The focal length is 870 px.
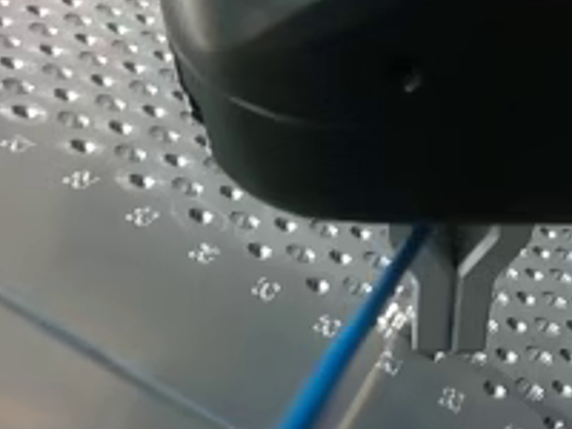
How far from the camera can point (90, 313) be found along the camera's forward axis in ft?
0.684

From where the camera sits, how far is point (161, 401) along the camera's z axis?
0.636ft

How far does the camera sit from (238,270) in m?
0.245

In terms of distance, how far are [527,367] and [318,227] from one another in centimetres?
8.0

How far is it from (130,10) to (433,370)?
0.201 m

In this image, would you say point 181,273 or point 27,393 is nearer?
point 27,393

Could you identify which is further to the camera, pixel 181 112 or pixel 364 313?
pixel 181 112

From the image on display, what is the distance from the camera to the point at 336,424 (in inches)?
8.15

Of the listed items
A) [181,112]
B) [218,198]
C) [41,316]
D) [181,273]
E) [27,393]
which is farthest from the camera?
[181,112]

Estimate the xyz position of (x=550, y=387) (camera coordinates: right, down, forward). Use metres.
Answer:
(0.080, 0.052, 0.253)

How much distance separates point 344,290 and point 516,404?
0.197 ft

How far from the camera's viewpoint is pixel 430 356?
24.6cm

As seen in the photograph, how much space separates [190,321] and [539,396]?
0.107 m

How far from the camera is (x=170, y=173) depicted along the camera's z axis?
27.3 cm

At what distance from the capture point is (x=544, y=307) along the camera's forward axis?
0.292m

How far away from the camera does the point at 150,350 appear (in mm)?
205

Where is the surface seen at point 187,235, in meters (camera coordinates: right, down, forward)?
(-0.027, 0.006, 0.249)

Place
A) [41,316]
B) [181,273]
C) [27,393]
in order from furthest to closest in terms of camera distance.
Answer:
1. [181,273]
2. [41,316]
3. [27,393]

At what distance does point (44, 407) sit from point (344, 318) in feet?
0.300

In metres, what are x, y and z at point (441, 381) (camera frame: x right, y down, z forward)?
(0.043, 0.047, 0.236)

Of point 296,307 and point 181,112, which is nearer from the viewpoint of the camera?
point 296,307

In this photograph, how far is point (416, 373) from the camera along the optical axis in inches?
9.28
